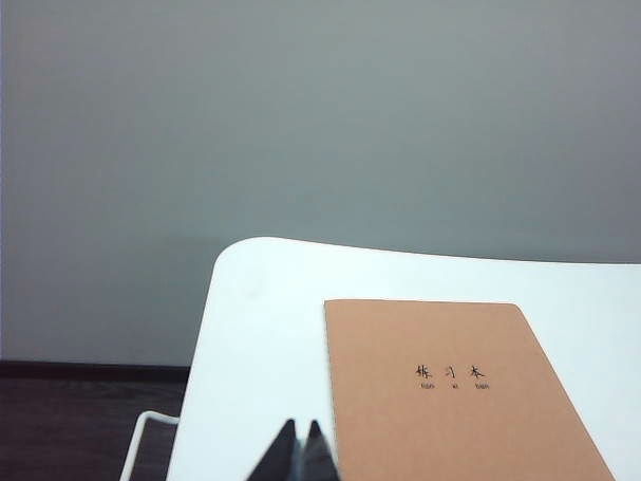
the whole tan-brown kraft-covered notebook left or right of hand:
right
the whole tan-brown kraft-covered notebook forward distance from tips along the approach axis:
7.2 inches
